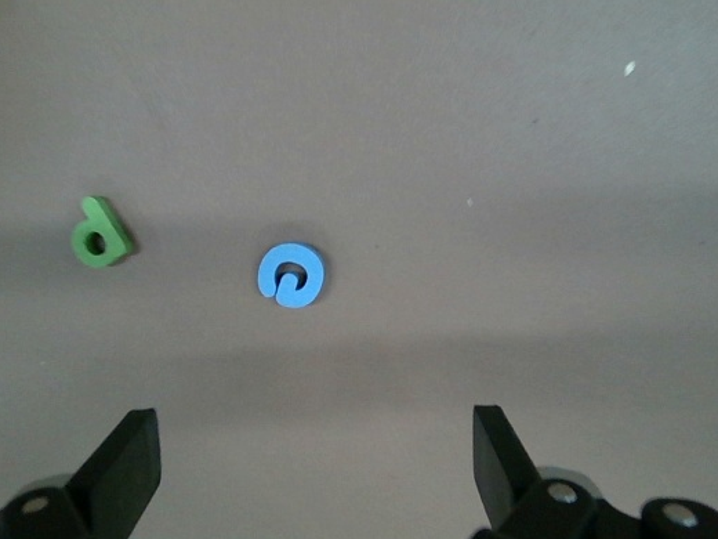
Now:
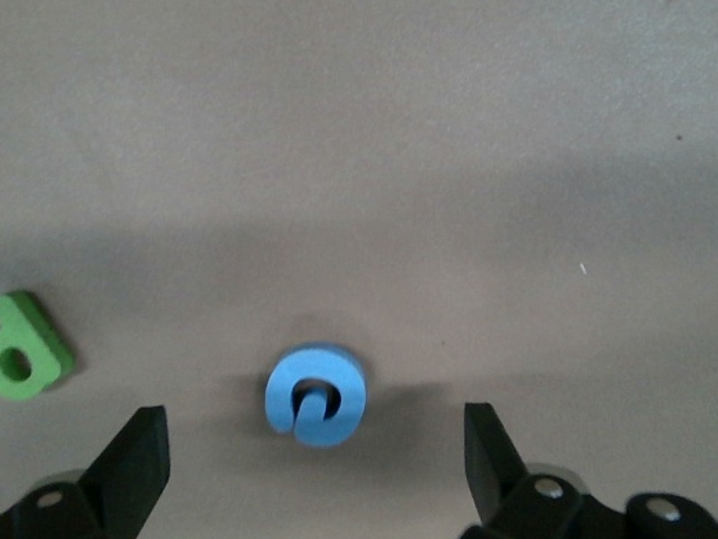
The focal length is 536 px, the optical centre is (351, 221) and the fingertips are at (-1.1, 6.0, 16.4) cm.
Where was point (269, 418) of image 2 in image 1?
[260, 286]
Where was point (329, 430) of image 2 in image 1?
[298, 297]
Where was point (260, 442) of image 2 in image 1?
[253, 306]
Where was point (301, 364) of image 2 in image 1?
[283, 253]
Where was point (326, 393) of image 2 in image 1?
[298, 274]
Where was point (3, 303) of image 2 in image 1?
[90, 202]
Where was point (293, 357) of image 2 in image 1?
[278, 247]
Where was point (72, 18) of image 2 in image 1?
[146, 15]
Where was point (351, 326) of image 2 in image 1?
[317, 231]
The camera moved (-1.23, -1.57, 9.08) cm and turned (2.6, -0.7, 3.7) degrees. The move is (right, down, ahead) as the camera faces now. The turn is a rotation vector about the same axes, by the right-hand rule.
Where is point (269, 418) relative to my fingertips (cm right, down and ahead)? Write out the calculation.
In image 1: (260, 286)
Lens distortion: small
Corrected for the turn = (260, 286) rotated by (-2.6, 0.7, -3.7) degrees = (271, 316)
Disparity in y = 316 - 418 = -102 px
Pixels from centre = 316 - 221 = 95 px
Depth = (focal length * move down - pixels from centre * move ahead) / disparity = (536 * (-1.57) - 95 * 9.08) / (-102) = (-841.52 - 862.6) / (-102) = -1704.12 / (-102) = 16.7 cm
Right of the camera = (x - centre x) * depth / focal length = (269 - 351) * 16.7 / 536 = -2.6 cm
Down from the camera = (y - centre y) * depth / focal length = (418 - 221) * 16.7 / 536 = 6.1 cm
Offset = (right, down, depth) - fingertips = (-2.6, 6.1, 16.7) - (-1.1, 6.0, 16.4) = (-1.5, 0.1, 0.3) cm
Would the fingertips close on that exact spot? yes
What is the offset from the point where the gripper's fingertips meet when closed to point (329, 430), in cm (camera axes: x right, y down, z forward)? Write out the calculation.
In image 1: (298, 297)
Lens distortion: small
Corrected for the turn = (298, 297) rotated by (-2.6, 0.7, -3.7) degrees = (310, 325)
Disparity in y = 325 - 430 = -105 px
Pixels from centre = 325 - 221 = 104 px
Depth = (focal length * move down - pixels from centre * move ahead) / disparity = (536 * (-1.57) - 104 * 9.08) / (-105) = (-841.52 - 944.32) / (-105) = -1785.84 / (-105) = 17.0 cm
Right of the camera = (x - centre x) * depth / focal length = (329 - 351) * 17.0 / 536 = -0.7 cm
Down from the camera = (y - centre y) * depth / focal length = (430 - 221) * 17.0 / 536 = 6.6 cm
Offset = (right, down, depth) - fingertips = (-0.7, 6.6, 17.0) - (-1.1, 6.0, 16.4) = (0.4, 0.6, 0.6) cm
Would the fingertips close on that exact spot? maybe
